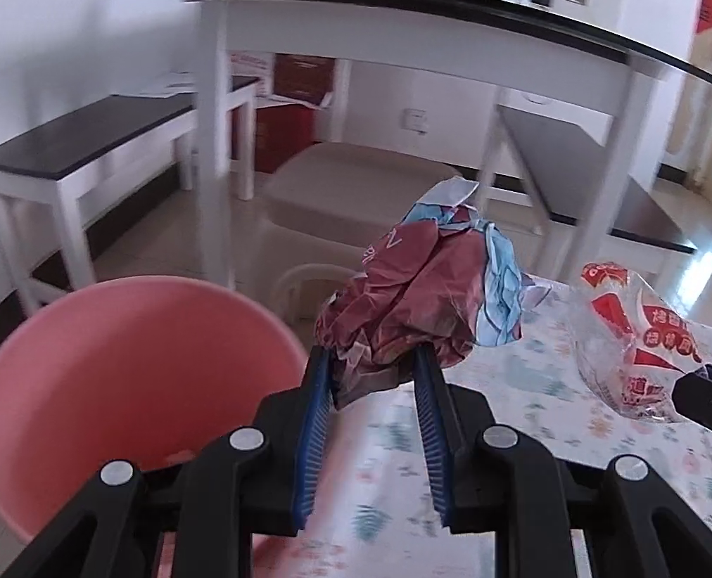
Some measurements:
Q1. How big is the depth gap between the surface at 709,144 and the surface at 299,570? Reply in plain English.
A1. 2.064 metres more distance.

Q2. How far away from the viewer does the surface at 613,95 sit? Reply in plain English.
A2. Roughly 0.462 metres.

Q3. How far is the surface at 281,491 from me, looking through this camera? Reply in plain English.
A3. 0.072 metres, roughly.

